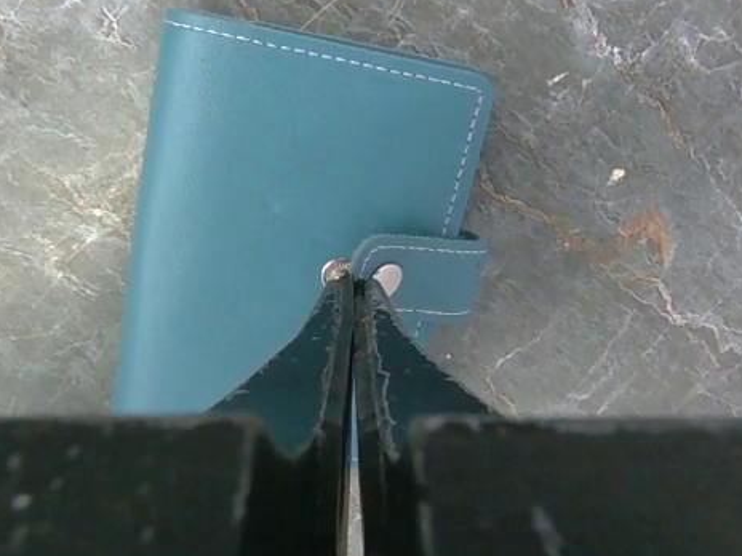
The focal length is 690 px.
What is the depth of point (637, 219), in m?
0.194
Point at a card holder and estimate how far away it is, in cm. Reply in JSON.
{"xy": [280, 197], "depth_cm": 15.5}
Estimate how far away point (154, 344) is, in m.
0.164
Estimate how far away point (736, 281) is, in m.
0.207
